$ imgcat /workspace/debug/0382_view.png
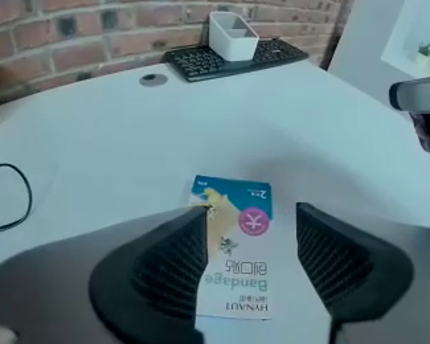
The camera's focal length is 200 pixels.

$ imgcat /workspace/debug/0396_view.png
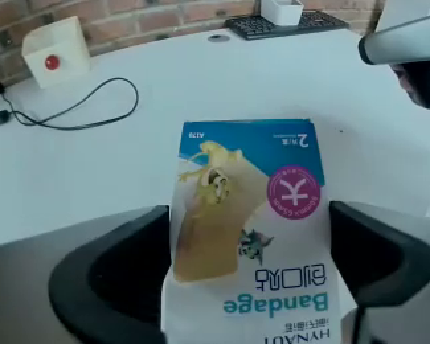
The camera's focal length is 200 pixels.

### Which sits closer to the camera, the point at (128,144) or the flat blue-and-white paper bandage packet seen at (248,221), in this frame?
flat blue-and-white paper bandage packet seen at (248,221)

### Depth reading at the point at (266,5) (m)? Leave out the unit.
0.429

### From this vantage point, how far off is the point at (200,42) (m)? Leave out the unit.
0.422

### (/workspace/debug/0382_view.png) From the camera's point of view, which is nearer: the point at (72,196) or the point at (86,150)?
point at (72,196)

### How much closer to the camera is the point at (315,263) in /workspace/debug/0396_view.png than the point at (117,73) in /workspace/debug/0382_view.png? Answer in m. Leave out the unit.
0.293

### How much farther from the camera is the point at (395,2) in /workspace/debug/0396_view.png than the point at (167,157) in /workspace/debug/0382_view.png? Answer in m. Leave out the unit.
0.224

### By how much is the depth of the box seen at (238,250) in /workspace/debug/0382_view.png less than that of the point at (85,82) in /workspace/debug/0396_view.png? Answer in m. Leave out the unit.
0.160

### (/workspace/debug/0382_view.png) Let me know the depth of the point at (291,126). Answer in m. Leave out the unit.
0.327

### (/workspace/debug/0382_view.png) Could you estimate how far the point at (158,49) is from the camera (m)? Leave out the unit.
0.414

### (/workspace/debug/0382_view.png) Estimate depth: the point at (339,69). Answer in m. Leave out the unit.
0.852

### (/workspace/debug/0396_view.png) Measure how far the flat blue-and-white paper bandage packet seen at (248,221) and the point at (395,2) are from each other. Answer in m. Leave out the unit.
1.248

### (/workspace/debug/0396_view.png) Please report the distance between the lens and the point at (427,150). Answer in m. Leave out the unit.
0.211

